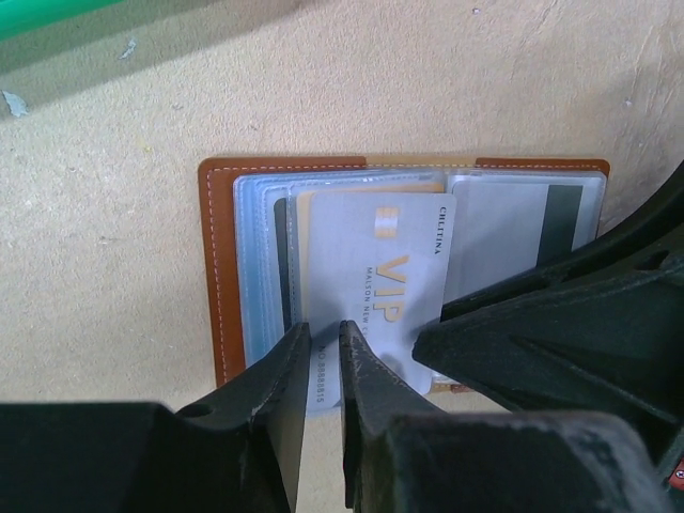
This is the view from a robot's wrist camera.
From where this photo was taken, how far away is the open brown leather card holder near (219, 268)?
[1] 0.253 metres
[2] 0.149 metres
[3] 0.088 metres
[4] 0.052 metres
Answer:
2
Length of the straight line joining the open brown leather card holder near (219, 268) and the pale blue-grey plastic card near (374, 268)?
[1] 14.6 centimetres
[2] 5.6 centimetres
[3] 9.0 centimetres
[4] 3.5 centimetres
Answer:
2
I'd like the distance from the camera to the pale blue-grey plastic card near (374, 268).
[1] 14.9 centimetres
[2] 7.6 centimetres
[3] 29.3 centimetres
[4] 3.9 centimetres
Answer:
1
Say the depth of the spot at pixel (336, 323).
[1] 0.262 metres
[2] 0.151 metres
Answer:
2
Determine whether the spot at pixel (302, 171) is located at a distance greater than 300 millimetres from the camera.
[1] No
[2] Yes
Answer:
1
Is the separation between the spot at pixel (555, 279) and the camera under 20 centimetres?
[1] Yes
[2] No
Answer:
1
